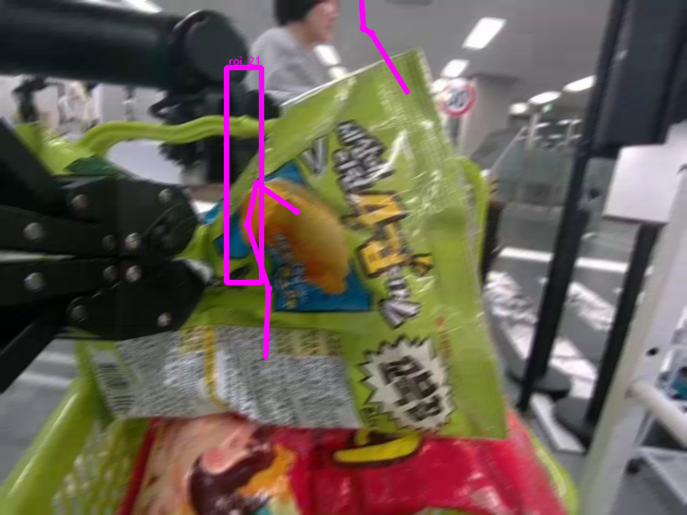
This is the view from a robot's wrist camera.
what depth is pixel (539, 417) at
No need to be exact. 6 feet.
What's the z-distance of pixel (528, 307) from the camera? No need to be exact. 11 feet.
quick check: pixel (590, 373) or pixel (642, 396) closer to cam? Pixel (642, 396).
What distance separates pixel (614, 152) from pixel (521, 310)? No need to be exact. 6 feet.
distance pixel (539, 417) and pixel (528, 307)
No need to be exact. 5 feet.
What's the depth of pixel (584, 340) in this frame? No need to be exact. 9 feet.
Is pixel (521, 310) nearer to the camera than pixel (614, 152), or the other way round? Pixel (614, 152).
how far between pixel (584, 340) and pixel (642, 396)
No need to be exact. 9 feet.
